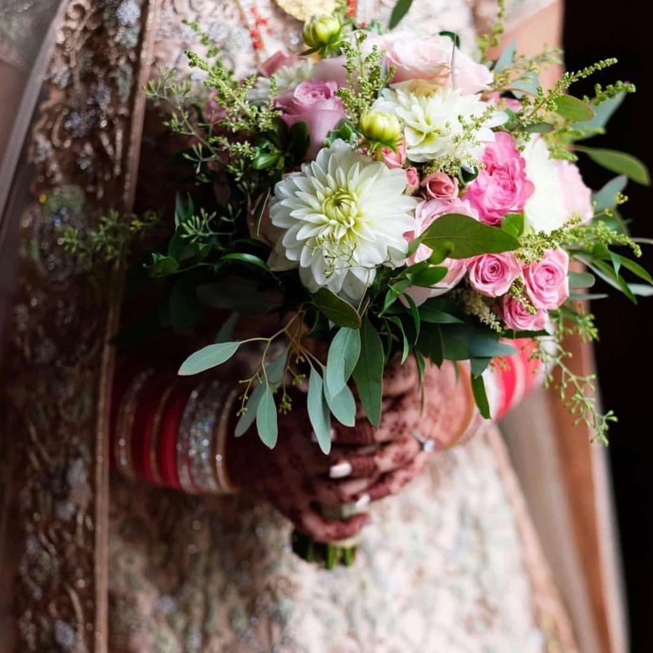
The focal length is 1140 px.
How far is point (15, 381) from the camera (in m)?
0.77
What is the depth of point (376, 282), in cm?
62.0
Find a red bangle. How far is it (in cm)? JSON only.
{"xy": [145, 426], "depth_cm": 76.8}
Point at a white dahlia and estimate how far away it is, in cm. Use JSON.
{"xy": [341, 220], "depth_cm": 59.8}
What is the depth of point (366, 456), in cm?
73.3
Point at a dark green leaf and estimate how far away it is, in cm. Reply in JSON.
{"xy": [370, 372], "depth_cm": 63.1}
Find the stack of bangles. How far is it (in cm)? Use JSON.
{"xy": [172, 430], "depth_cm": 76.0}
